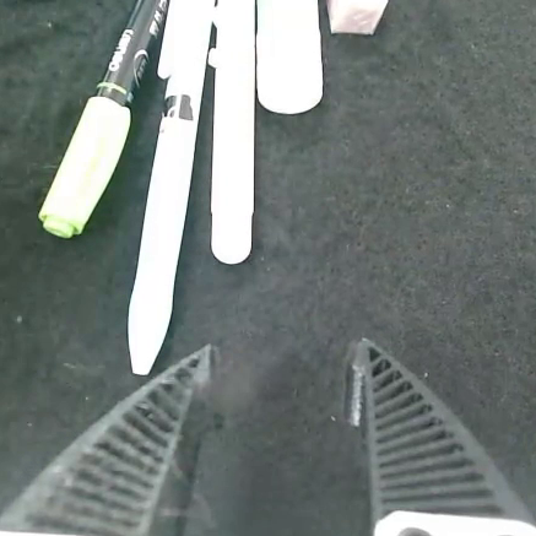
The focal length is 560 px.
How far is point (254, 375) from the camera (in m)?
0.158
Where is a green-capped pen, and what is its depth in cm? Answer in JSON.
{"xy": [85, 160], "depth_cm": 15.6}
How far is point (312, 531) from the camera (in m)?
0.150
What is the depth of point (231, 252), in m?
0.161
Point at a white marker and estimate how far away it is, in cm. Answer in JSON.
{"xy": [287, 49], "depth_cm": 17.0}
